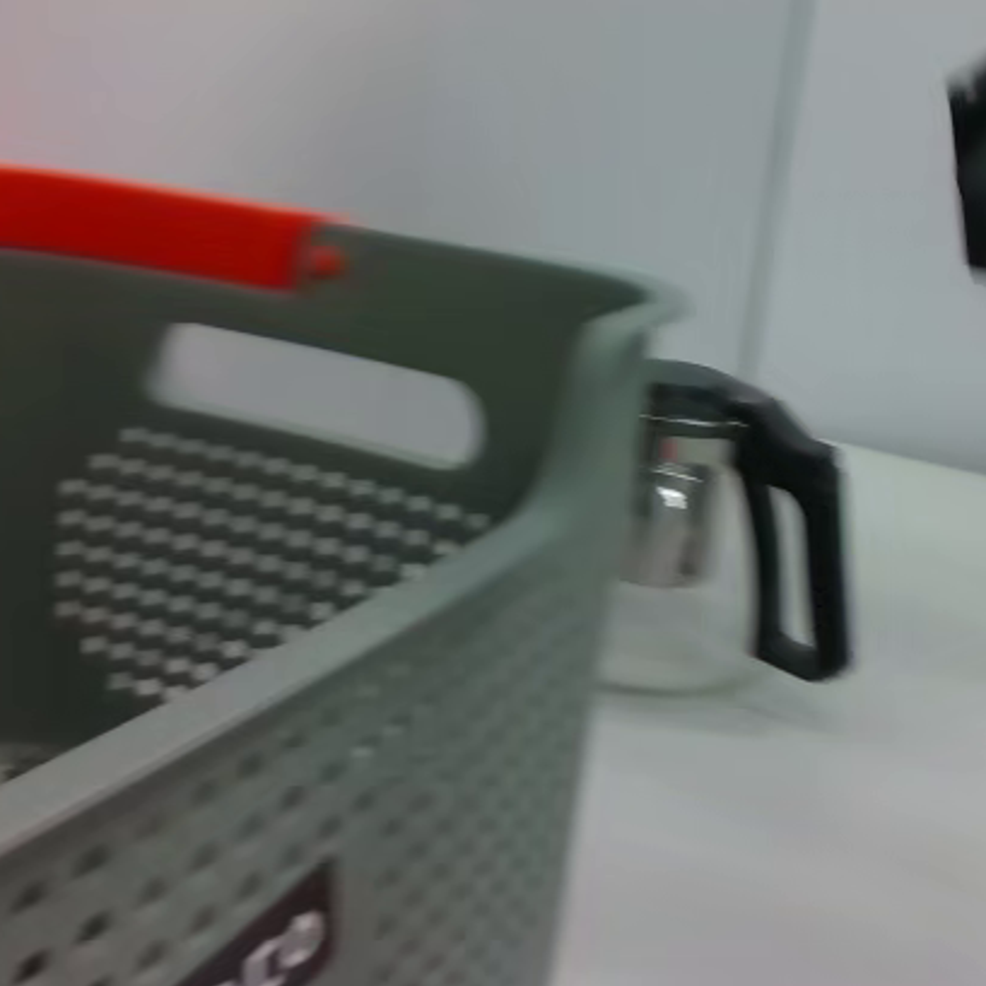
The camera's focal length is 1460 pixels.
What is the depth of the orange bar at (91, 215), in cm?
43.3
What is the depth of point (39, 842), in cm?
17.5
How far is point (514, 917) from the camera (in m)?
0.335
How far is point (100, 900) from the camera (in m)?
0.196
